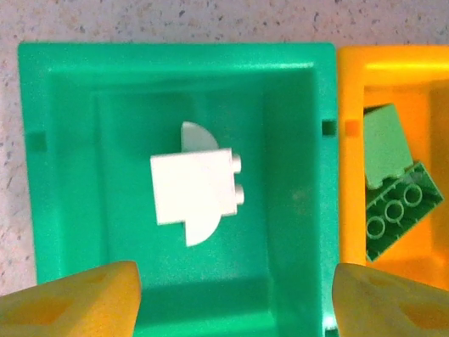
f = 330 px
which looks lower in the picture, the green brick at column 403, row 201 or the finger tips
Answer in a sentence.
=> In the picture, the finger tips appear lower than the green brick at column 403, row 201.
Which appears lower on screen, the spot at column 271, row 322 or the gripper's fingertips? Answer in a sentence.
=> The spot at column 271, row 322 is lower in the 2D image.
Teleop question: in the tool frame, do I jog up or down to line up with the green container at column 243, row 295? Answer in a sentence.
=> In gripper coordinates, the vertical direction toward the green container at column 243, row 295 is down.
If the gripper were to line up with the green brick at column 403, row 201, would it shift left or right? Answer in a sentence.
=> To bring the tool in line with the green brick at column 403, row 201, nudge it right.
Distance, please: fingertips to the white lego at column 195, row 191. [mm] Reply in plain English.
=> Straight-line range from the fingertips to the white lego at column 195, row 191: 70 millimetres.
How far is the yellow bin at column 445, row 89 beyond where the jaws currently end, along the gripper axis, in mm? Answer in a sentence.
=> Along the tool axis, the yellow bin at column 445, row 89 sits beyond the tool tip by 148 millimetres.
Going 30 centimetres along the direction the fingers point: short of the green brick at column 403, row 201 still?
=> no
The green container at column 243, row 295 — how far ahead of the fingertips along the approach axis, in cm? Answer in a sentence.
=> The forward offset of the green container at column 243, row 295 from the gripper's fingertips along the gripper's axis is 8.4 centimetres.
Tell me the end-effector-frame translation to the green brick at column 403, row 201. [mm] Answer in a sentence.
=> The hand-frame displacement from the fingertips to the green brick at column 403, row 201 is 105 millimetres right, 44 millimetres down and 106 millimetres forward.
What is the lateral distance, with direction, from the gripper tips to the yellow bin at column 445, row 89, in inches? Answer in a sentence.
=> With respect to the gripper tips, the lateral displacement of the yellow bin at column 445, row 89 is 5.4 inches right.
